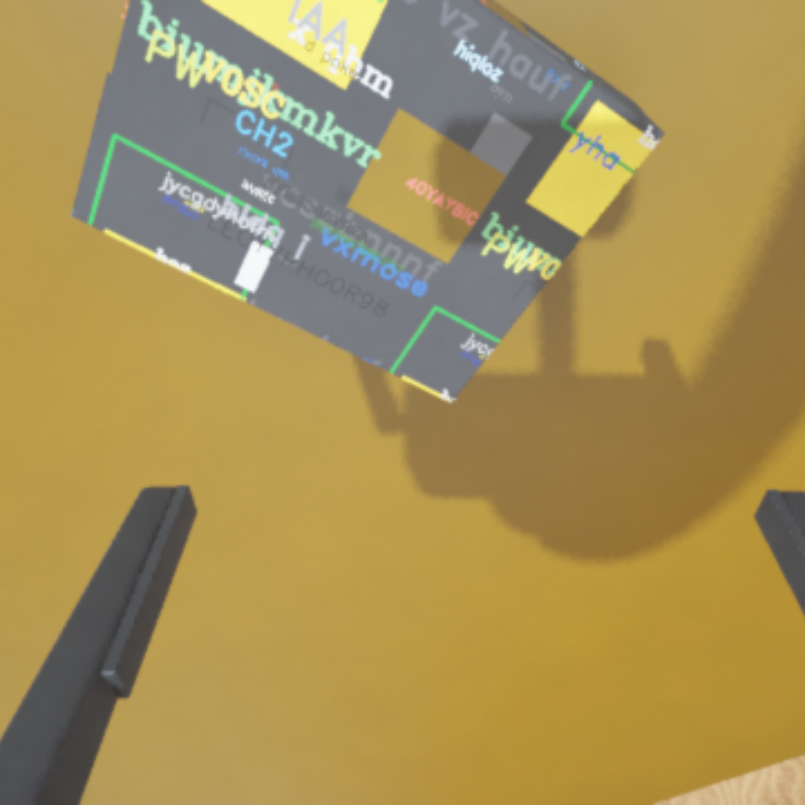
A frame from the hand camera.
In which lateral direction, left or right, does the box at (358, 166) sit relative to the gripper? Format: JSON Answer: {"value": "left"}
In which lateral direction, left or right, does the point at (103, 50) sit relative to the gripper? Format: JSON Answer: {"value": "left"}
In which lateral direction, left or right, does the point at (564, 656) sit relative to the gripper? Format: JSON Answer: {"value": "right"}
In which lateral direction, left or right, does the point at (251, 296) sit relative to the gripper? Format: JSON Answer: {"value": "left"}
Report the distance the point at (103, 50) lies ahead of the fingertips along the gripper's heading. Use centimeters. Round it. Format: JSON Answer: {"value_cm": 15}
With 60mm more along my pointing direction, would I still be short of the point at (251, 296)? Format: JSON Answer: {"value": true}
